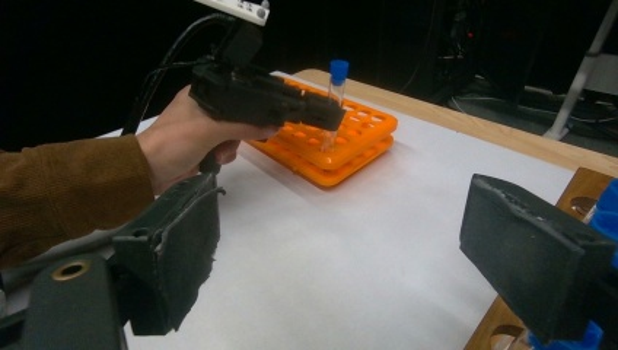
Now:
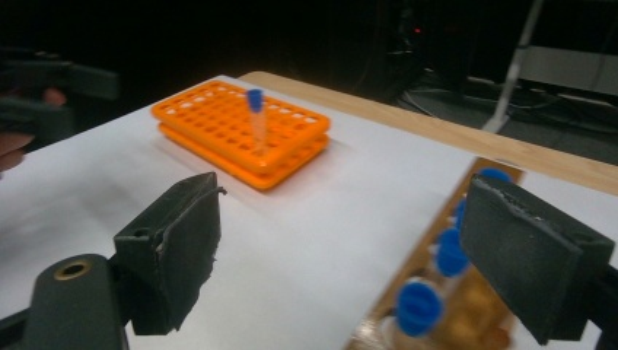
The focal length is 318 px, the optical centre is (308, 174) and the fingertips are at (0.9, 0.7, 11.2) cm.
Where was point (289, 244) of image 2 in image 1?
[355, 245]
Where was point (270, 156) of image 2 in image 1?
[337, 153]
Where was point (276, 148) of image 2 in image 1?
[343, 145]
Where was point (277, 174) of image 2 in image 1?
[342, 172]
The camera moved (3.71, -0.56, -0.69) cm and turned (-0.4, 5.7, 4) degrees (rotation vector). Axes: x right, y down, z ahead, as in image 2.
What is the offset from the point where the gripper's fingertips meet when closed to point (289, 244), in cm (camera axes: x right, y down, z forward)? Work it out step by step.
In image 1: (355, 245)
Lens distortion: small
Without the rotation = (355, 245) rotated by (0.4, -5.7, -4) degrees = (328, 240)
Shift in x = 328 − 289 = 39 px
Pixels from centre = 328 − 308 = 20 px
Depth = (focal length × move right − pixels from centre × move ahead) / shift = (318 × 3.71 − 20 × (-0.69)) / 39 = (1179.78 − (-13.8)) / 39 = 1193.58 / 39 = 30.6 cm
Right of the camera = (x − centre x) × depth / focal length = (289 − 308) × 30.6 / 318 = -1.8 cm
Down from the camera = (y − centre y) × depth / focal length = (244 − 174) × 30.6 / 318 = 6.7 cm
From the fingertips = (right, down, depth) − fingertips = (-1.8, 6.7, 30.6) − (0.9, 0.7, 11.2) = (-2.7, 6.0, 19.4) cm
Would closing now pinch that exact spot? no
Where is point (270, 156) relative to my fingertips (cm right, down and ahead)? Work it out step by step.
In image 1: (337, 153)
Lens distortion: small
Without the rotation = (337, 153) rotated by (0.4, -5.7, -4) degrees = (304, 150)
Shift in x = 304 − 270 = 34 px
Pixels from centre = 304 − 308 = -4 px
Depth = (focal length × move right − pixels from centre × move ahead) / shift = (318 × 3.71 − (-4) × (-0.69)) / 34 = (1179.78 − 2.76) / 34 = 1177.02 / 34 = 34.6 cm
Right of the camera = (x − centre x) × depth / focal length = (270 − 308) × 34.6 / 318 = -4.1 cm
Down from the camera = (y − centre y) × depth / focal length = (156 − 174) × 34.6 / 318 = -2.0 cm
From the fingertips = (right, down, depth) − fingertips = (-4.1, -2.0, 34.6) − (0.9, 0.7, 11.2) = (-5.0, -2.7, 23.4) cm
Would closing now pinch that exact spot? no
